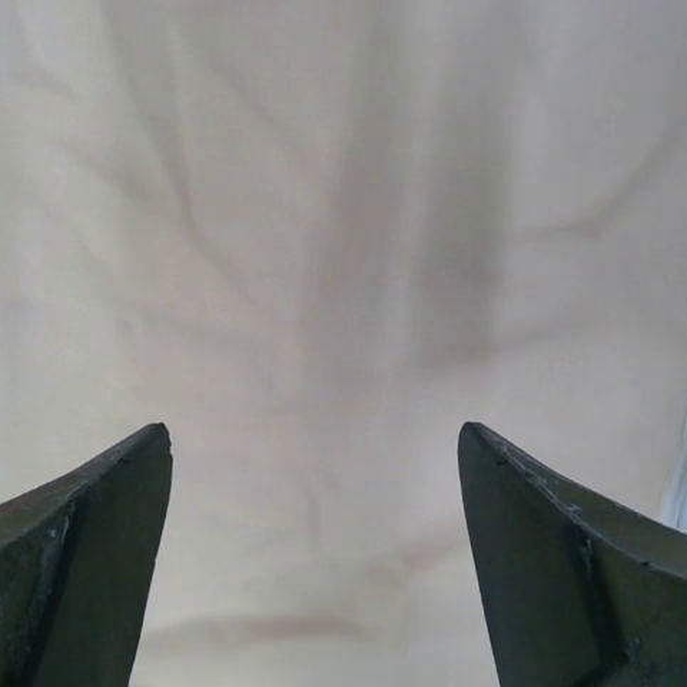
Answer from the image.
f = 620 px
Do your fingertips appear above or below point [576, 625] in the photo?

above

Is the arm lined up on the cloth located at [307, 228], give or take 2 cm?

yes

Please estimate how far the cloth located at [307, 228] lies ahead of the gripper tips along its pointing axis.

~88 mm

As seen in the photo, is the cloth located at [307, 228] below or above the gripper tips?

above

